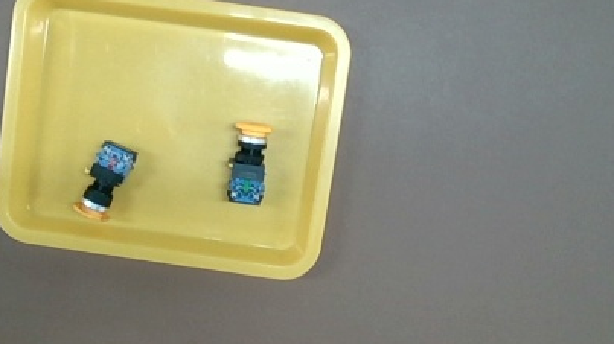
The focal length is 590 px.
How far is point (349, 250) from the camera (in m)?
0.61
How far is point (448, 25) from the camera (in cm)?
59.0
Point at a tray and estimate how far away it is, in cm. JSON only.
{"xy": [150, 72], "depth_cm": 60.3}
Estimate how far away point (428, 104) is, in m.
0.60
